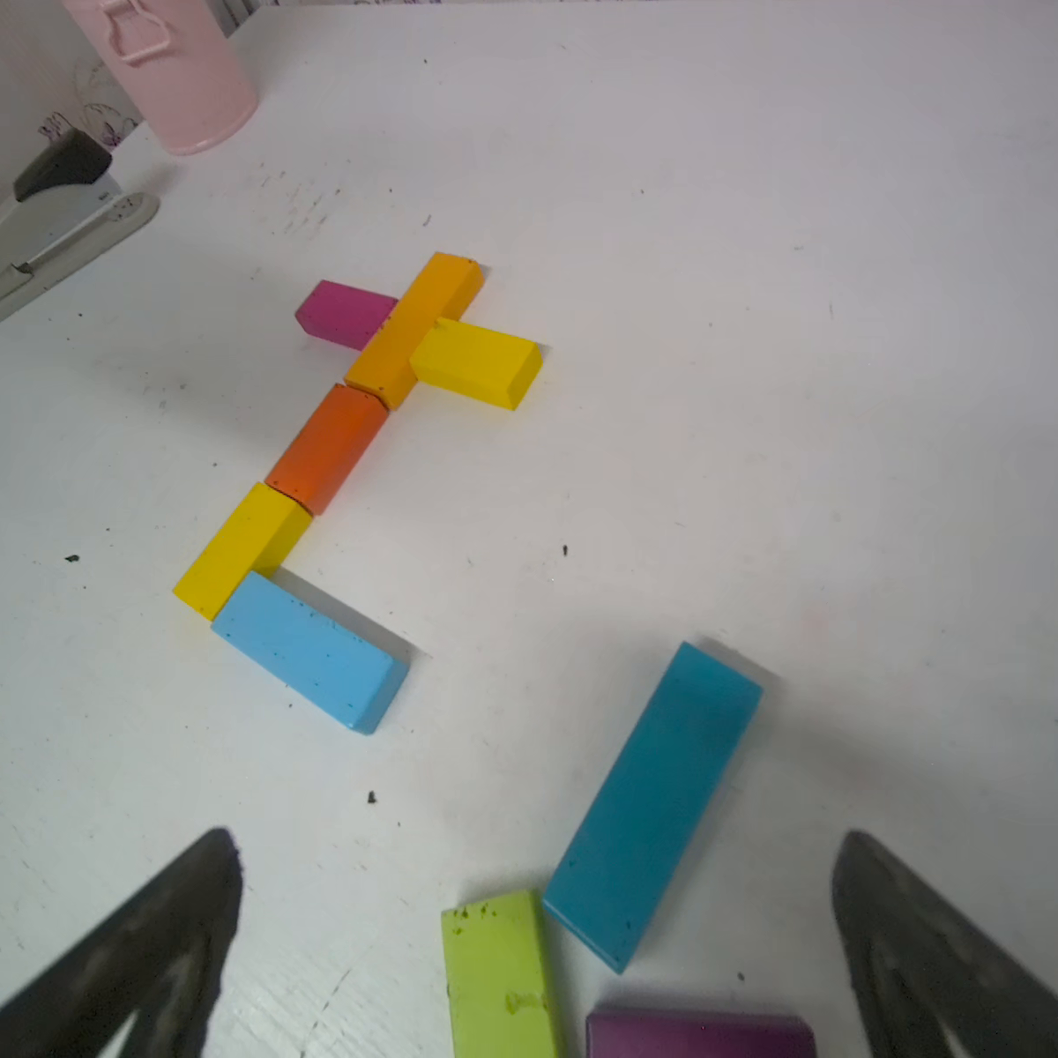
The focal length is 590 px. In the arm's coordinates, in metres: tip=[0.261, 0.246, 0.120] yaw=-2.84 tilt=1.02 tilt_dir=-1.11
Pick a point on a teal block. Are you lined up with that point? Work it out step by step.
Teal block: pixel (657, 797)
Spot straight below the gripper: (603, 882)
Gap right in the picture ~ 0.017 m
Gap up in the picture ~ 0.022 m
Picture right, in the arm's axes = (cos(yaw), sin(yaw)) = (cos(-2.84), sin(-2.84)) = (-0.955, -0.297)
Picture up, in the arm's axes = (-sin(yaw), cos(yaw)) = (0.297, -0.955)
Move = gap right * picture right + gap up * picture up = 0.017 * (-0.955, -0.297) + 0.022 * (0.297, -0.955) = (-0.010, -0.026) m
Target = tip + move = (0.261, 0.246) + (-0.010, -0.026) = (0.251, 0.220) m
Distance to move = sqrt((-0.010)**2 + (-0.026)**2) = 0.028 m
Lined up (within 0.02 m)? 0.028 >= 0.02, so no
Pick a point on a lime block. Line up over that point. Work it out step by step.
Lime block: pixel (497, 971)
Spot straight below the gripper: (603, 882)
Gap right in the picture ~ -0.032 m
Gap up in the picture ~ -0.022 m
Picture right, in the arm's axes = (cos(yaw), sin(yaw)) = (cos(-2.84), sin(-2.84)) = (-0.955, -0.297)
Picture up, in the arm's axes = (-sin(yaw), cos(yaw)) = (0.297, -0.955)
Move = gap right * picture right + gap up * picture up = -0.032 * (-0.955, -0.297) + (-0.022) * (0.297, -0.955) = (0.024, 0.031) m
Target = tip + move = (0.261, 0.246) + (0.024, 0.031) = (0.285, 0.277) m
Distance to move = sqrt(0.024**2 + 0.031**2) = 0.039 m
Lined up to begin with (within 0.02 m)? 0.039 >= 0.02, so no
